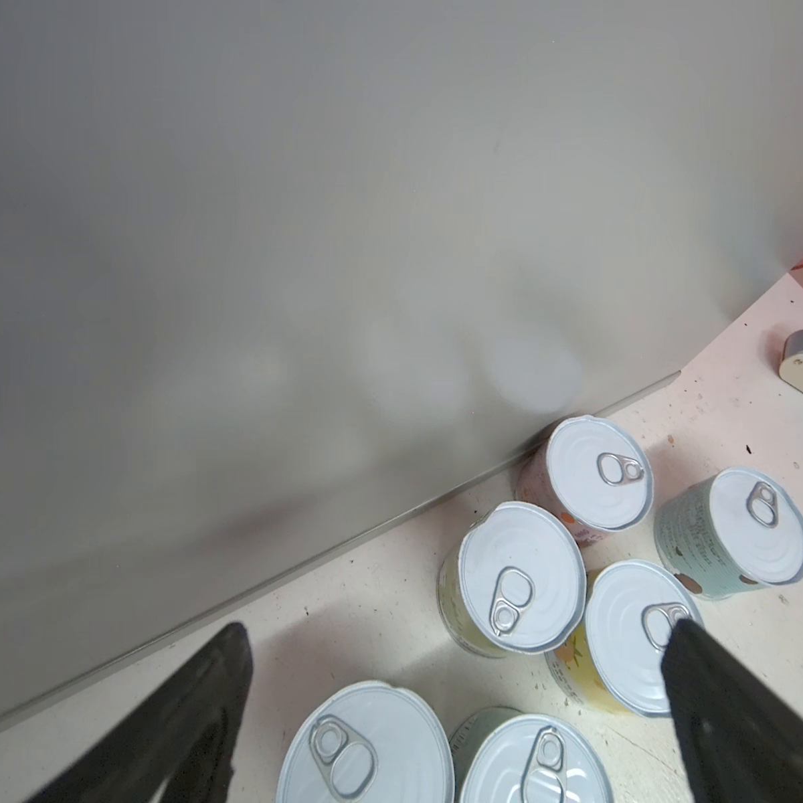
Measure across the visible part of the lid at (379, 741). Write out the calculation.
Physical span ≈ 6.8 cm
Edge pixels: (292, 741), (447, 741)
Span in the image = 447 - 292 = 155 px
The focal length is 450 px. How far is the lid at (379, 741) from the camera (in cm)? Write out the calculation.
Depth = focal length * physical span / span in the image = 450 * 6.8 / 155 = 19.7 cm
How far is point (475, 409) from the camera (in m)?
0.20
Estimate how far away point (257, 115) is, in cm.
6.0
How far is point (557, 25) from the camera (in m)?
0.07
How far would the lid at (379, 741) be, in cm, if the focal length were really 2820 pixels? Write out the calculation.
Depth = focal length * physical span / span in the image = 2820 * 6.8 / 155 = 123.7 cm
